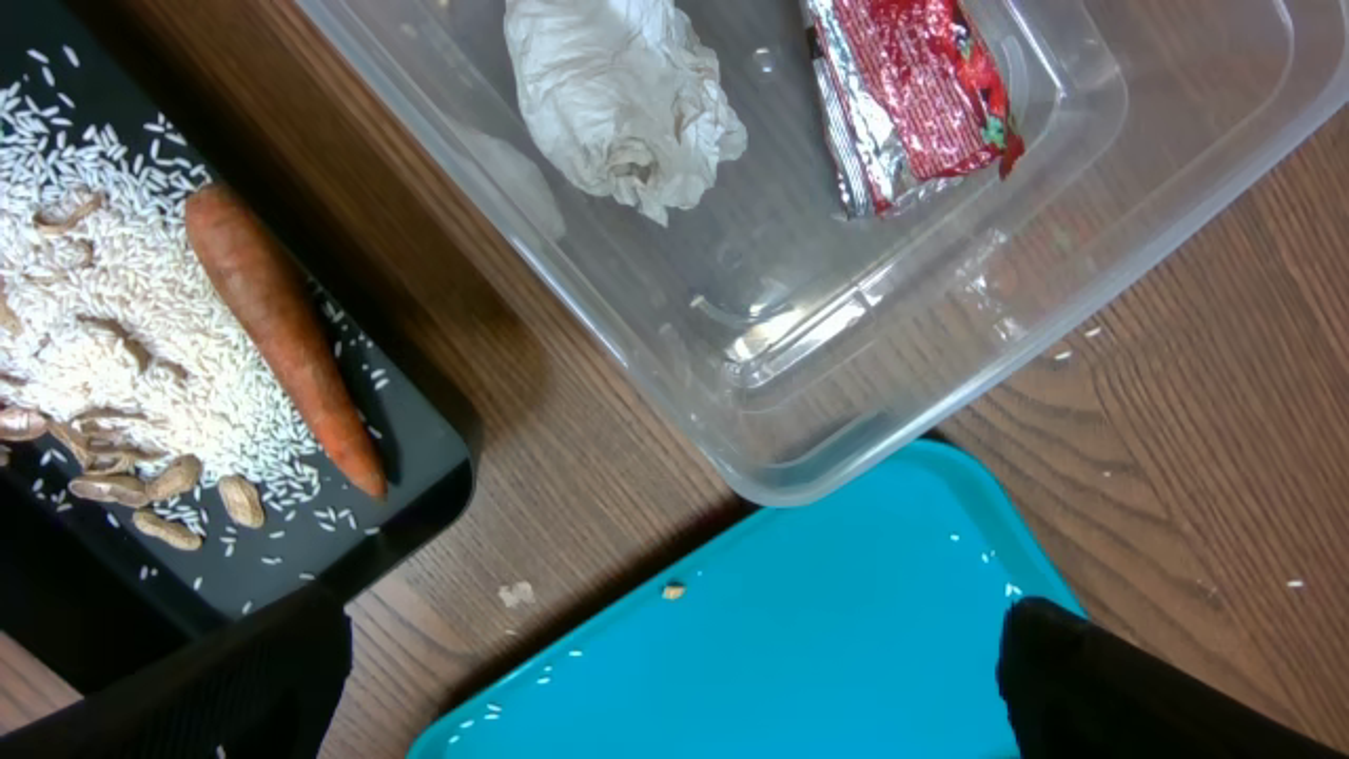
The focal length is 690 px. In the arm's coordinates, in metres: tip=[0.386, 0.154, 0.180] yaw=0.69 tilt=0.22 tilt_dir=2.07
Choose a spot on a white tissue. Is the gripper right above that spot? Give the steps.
White tissue: pixel (635, 125)
Going straight down, the gripper lands at: (655, 359)
Offset right in the image ~ -0.007 m
Offset up in the image ~ 0.082 m
Image right, in the arm's axes = (cos(yaw), sin(yaw)) = (cos(0.69), sin(0.69)) = (0.771, 0.637)
Image up, in the arm's axes = (-sin(yaw), cos(yaw)) = (-0.637, 0.771)
Move = offset right * image right + offset up * image up = -0.007 * (0.771, 0.637) + 0.082 * (-0.637, 0.771) = (-0.058, 0.059) m
Target = tip + move = (0.386, 0.154) + (-0.058, 0.059) = (0.328, 0.213) m
Distance to move = sqrt((-0.058)**2 + 0.059**2) = 0.083 m
Lined up (within 0.02 m)? 0.083 >= 0.02, so no
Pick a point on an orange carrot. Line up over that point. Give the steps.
Orange carrot: pixel (256, 277)
Going straight down, the gripper lands at: (655, 359)
Offset right in the image ~ -0.137 m
Offset up in the image ~ 0.033 m
Image right, in the arm's axes = (cos(yaw), sin(yaw)) = (cos(0.69), sin(0.69)) = (0.771, 0.637)
Image up, in the arm's axes = (-sin(yaw), cos(yaw)) = (-0.637, 0.771)
Move = offset right * image right + offset up * image up = -0.137 * (0.771, 0.637) + 0.033 * (-0.637, 0.771) = (-0.127, -0.062) m
Target = tip + move = (0.386, 0.154) + (-0.127, -0.062) = (0.259, 0.092) m
Distance to move = sqrt((-0.127)**2 + (-0.062)**2) = 0.141 m
Lined up before moving (within 0.02 m)? 0.141 >= 0.02, so no
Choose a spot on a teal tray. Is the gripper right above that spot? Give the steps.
Teal tray: pixel (816, 654)
Going straight down, the gripper lands at: (655, 359)
Offset right in the image ~ 0.074 m
Offset up in the image ~ -0.136 m
Image right, in the arm's axes = (cos(yaw), sin(yaw)) = (cos(0.69), sin(0.69)) = (0.771, 0.637)
Image up, in the arm's axes = (-sin(yaw), cos(yaw)) = (-0.637, 0.771)
Move = offset right * image right + offset up * image up = 0.074 * (0.771, 0.637) + (-0.136) * (-0.637, 0.771) = (0.144, -0.058) m
Target = tip + move = (0.386, 0.154) + (0.144, -0.058) = (0.530, 0.096) m
Distance to move = sqrt(0.144**2 + (-0.058)**2) = 0.155 m
Lined up (within 0.02 m)? 0.155 >= 0.02, so no
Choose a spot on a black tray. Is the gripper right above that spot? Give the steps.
Black tray: pixel (64, 540)
Going straight down, the gripper lands at: (655, 359)
Offset right in the image ~ -0.244 m
Offset up in the image ~ -0.079 m
Image right, in the arm's axes = (cos(yaw), sin(yaw)) = (cos(0.69), sin(0.69)) = (0.771, 0.637)
Image up, in the arm's axes = (-sin(yaw), cos(yaw)) = (-0.637, 0.771)
Move = offset right * image right + offset up * image up = -0.244 * (0.771, 0.637) + (-0.079) * (-0.637, 0.771) = (-0.138, -0.216) m
Target = tip + move = (0.386, 0.154) + (-0.138, -0.216) = (0.248, -0.062) m
Distance to move = sqrt((-0.138)**2 + (-0.216)**2) = 0.256 m
Lined up (within 0.02 m)? 0.256 >= 0.02, so no
